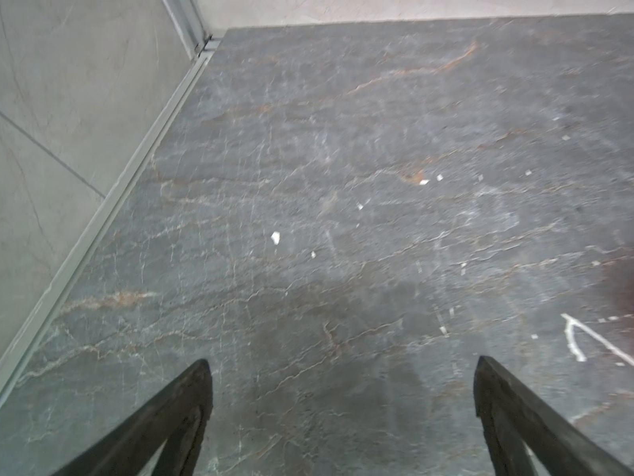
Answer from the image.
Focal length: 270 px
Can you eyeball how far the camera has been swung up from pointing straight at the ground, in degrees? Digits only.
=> 32
